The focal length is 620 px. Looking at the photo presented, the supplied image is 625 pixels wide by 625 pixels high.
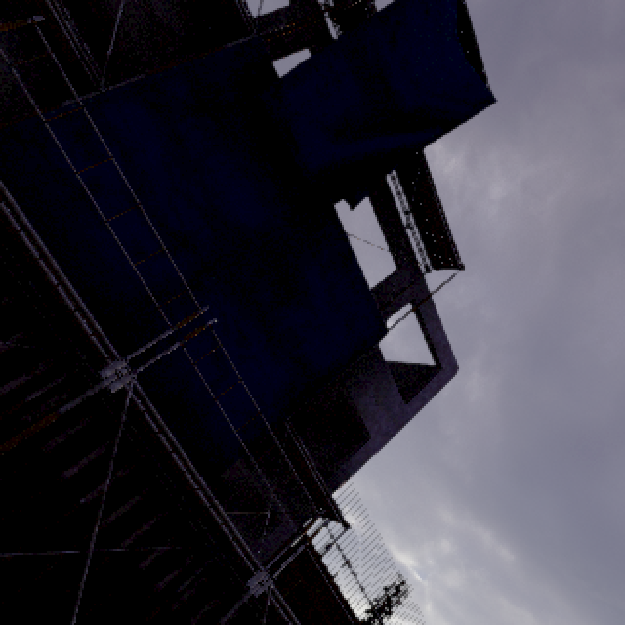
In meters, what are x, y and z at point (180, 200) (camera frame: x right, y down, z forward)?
(-2.72, -2.32, 14.36)

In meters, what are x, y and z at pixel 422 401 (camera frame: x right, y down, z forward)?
(3.87, 3.12, 21.31)

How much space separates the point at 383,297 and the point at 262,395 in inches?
252

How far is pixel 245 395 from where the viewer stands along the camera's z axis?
15.2 metres

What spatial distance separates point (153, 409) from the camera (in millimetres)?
8765

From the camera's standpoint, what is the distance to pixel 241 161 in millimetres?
15223

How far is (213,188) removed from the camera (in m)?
14.8

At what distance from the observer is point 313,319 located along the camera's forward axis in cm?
1639

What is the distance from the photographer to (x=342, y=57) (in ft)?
54.5

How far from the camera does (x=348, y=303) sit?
56.1 feet

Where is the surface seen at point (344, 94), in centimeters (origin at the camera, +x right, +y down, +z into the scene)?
(91, -540, 1662)

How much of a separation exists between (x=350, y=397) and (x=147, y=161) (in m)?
9.10

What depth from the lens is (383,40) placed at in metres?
17.5

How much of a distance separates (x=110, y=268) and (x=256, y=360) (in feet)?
12.7

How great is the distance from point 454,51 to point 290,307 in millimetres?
9531

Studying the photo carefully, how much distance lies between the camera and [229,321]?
49.2ft

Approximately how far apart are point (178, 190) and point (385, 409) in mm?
9733

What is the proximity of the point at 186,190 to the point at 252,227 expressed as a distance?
5.60 feet
